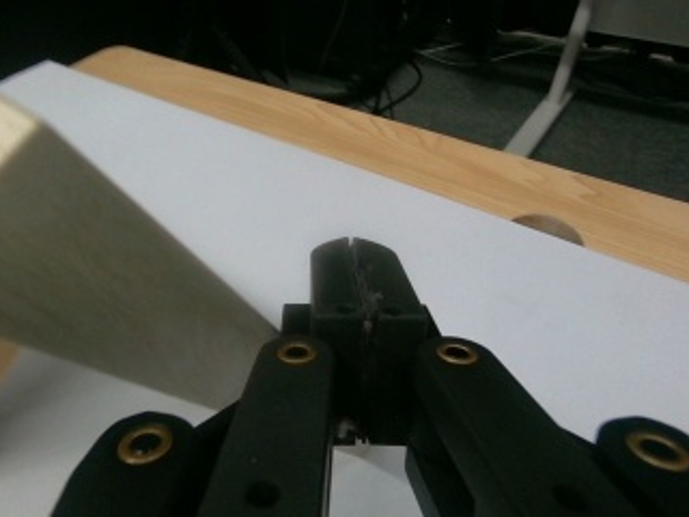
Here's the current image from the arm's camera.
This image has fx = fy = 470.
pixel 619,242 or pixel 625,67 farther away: pixel 625,67
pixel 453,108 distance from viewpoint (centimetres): 157.6
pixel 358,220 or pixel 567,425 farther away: pixel 358,220
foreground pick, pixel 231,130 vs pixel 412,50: pixel 231,130
